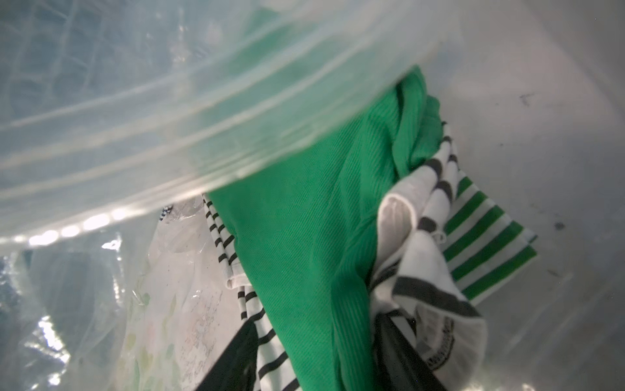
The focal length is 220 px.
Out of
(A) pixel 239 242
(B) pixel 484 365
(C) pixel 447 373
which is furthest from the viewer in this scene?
(A) pixel 239 242

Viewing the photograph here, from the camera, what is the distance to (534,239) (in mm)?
101

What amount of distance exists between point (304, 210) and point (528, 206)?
0.386ft

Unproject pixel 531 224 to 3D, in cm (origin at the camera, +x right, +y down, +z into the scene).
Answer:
(10.3, 1.1, 10.3)

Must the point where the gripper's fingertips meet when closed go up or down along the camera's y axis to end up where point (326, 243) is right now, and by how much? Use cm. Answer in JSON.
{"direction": "up", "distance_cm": 2.7}

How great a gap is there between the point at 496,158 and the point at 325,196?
0.310 feet

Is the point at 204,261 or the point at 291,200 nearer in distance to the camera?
the point at 291,200

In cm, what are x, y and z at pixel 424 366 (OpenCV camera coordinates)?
(3.3, 4.7, 6.6)

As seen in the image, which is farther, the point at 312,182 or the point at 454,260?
the point at 312,182

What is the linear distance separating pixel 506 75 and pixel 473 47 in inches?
1.09

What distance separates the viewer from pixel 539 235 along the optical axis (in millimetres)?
101

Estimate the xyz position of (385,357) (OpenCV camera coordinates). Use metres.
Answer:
(0.026, 0.053, 0.079)

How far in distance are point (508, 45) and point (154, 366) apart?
0.483 meters

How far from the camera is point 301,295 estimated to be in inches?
5.32

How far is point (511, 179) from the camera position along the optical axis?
0.364ft

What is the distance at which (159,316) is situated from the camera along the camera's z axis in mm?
326

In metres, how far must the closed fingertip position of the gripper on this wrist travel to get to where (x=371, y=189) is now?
0.064

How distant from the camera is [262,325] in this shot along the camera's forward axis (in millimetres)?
174

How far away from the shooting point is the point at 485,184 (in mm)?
117

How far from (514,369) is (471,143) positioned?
104 millimetres

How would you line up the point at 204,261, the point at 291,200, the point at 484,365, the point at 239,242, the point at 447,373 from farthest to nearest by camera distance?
the point at 204,261
the point at 239,242
the point at 291,200
the point at 484,365
the point at 447,373

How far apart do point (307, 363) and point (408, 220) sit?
96 mm

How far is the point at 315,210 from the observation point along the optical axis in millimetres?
141

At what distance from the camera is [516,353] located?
0.323ft

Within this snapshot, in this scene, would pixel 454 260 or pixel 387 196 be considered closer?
pixel 387 196

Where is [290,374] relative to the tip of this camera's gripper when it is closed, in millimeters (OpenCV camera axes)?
(-17, 63, 59)

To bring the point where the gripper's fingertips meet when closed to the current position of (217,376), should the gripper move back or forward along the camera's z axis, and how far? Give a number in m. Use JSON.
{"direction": "back", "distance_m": 0.031}
